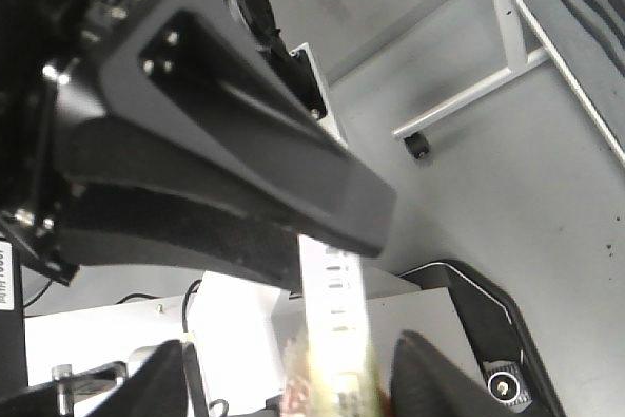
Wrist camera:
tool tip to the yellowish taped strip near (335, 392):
1.5cm
